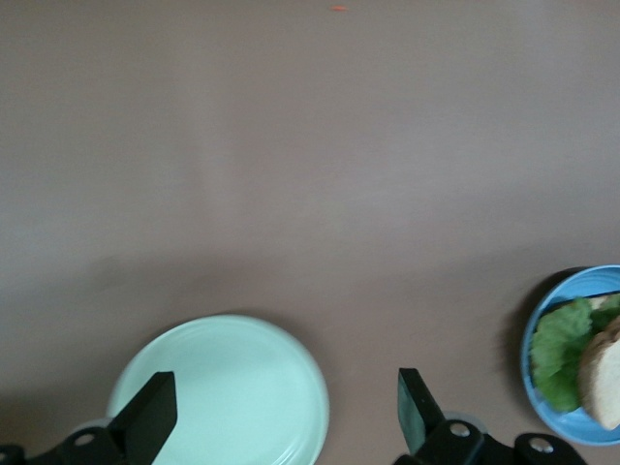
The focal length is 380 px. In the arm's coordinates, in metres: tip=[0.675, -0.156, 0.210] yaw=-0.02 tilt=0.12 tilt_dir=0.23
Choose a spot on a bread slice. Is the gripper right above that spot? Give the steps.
Bread slice: pixel (599, 367)
Going straight down, the gripper lands at: (277, 286)
Error right in the picture ≈ 0.300 m
Error up in the picture ≈ -0.080 m
Picture right, in the arm's axes = (cos(yaw), sin(yaw)) = (cos(-0.02), sin(-0.02)) = (1.000, -0.020)
Picture up, in the arm's axes = (-sin(yaw), cos(yaw)) = (0.020, 1.000)
Move = error right · picture right + error up · picture up = 0.300 · (1.000, -0.020) + (-0.080) · (0.020, 1.000) = (0.298, -0.086) m
New position = tip + move = (0.675, -0.156) + (0.298, -0.086) = (0.973, -0.242) m
Distance to move = √(0.298² + (-0.086)²) = 0.310 m
Lined up (within 0.02 m)? 0.310 ≥ 0.02, so no
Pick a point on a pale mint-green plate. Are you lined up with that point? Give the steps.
Pale mint-green plate: pixel (253, 402)
Going straight down, the gripper lands at: (277, 286)
Error right in the picture ≈ -0.029 m
Error up in the picture ≈ -0.114 m
Picture right, in the arm's axes = (cos(yaw), sin(yaw)) = (cos(-0.02), sin(-0.02)) = (1.000, -0.020)
Picture up, in the arm's axes = (-sin(yaw), cos(yaw)) = (0.020, 1.000)
Move = error right · picture right + error up · picture up = -0.029 · (1.000, -0.020) + (-0.114) · (0.020, 1.000) = (-0.031, -0.113) m
New position = tip + move = (0.675, -0.156) + (-0.031, -0.113) = (0.644, -0.269) m
Distance to move = √((-0.031)² + (-0.113)²) = 0.117 m
Lined up (within 0.02 m)? 0.117 ≥ 0.02, so no
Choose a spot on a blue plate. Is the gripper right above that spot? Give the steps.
Blue plate: pixel (575, 425)
Going straight down, the gripper lands at: (277, 286)
Error right in the picture ≈ 0.321 m
Error up in the picture ≈ -0.168 m
Picture right, in the arm's axes = (cos(yaw), sin(yaw)) = (cos(-0.02), sin(-0.02)) = (1.000, -0.020)
Picture up, in the arm's axes = (-sin(yaw), cos(yaw)) = (0.020, 1.000)
Move = error right · picture right + error up · picture up = 0.321 · (1.000, -0.020) + (-0.168) · (0.020, 1.000) = (0.318, -0.174) m
New position = tip + move = (0.675, -0.156) + (0.318, -0.174) = (0.993, -0.330) m
Distance to move = √(0.318² + (-0.174)²) = 0.362 m
Lined up (within 0.02 m)? 0.362 ≥ 0.02, so no
